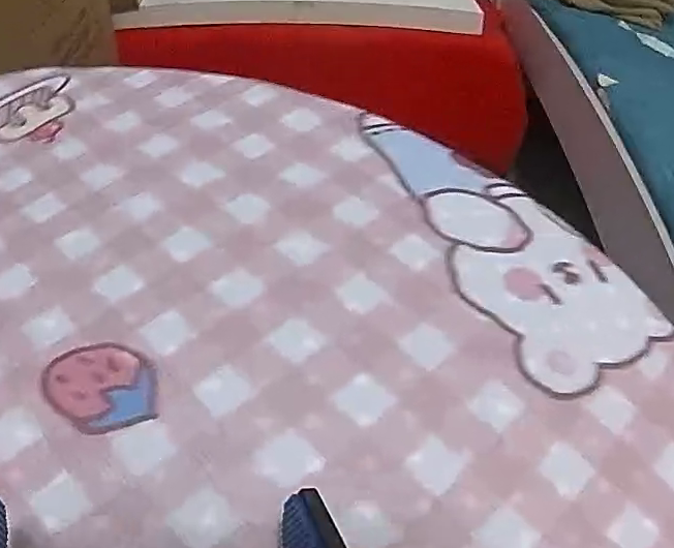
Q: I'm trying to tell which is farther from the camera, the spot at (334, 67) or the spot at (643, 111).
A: the spot at (334, 67)
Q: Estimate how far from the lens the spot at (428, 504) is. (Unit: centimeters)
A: 14 cm
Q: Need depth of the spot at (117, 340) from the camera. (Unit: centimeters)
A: 16 cm
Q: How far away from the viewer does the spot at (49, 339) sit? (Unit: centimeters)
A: 16 cm
